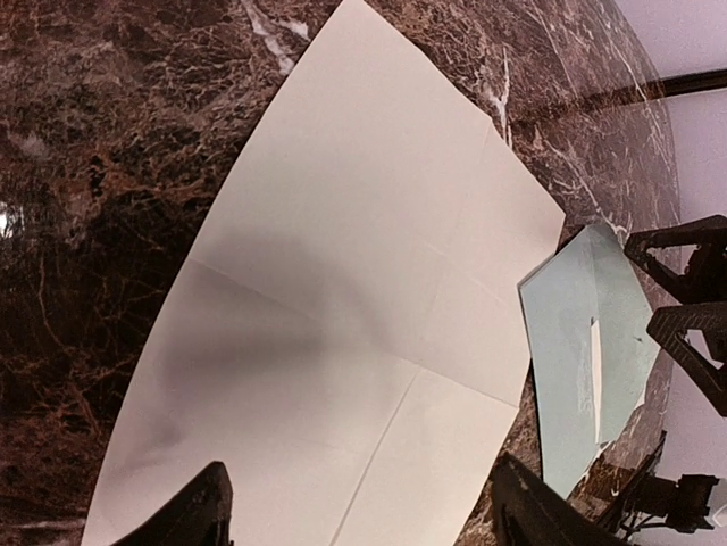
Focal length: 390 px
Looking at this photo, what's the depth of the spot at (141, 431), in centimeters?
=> 9.8 cm
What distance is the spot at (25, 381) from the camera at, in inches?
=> 3.1 in
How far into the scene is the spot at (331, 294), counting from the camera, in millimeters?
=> 134 mm
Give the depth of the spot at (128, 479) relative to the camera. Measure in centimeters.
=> 9.5 cm
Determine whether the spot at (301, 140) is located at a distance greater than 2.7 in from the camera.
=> Yes
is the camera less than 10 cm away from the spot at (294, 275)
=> No
